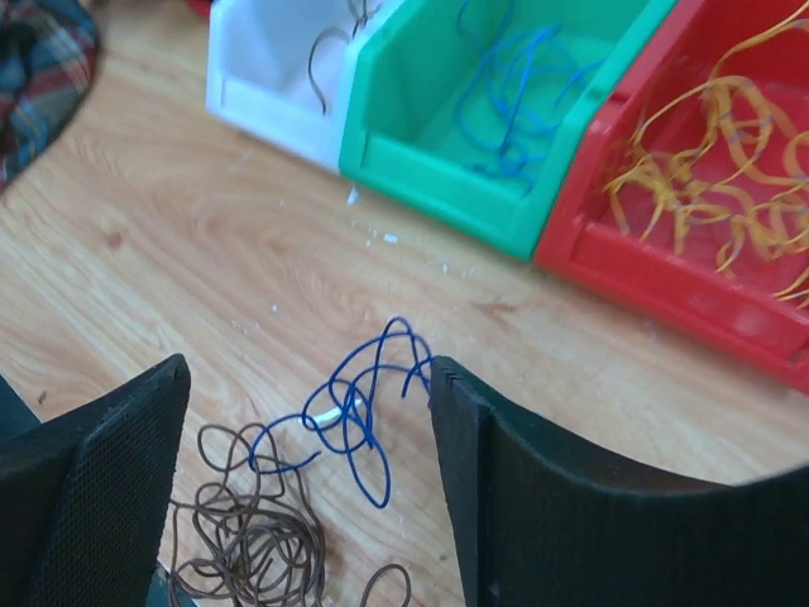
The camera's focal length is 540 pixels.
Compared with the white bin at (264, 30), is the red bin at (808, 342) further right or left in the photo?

right

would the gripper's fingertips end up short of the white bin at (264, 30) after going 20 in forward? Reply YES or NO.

NO

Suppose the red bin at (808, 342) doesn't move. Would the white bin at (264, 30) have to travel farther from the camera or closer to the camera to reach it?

closer

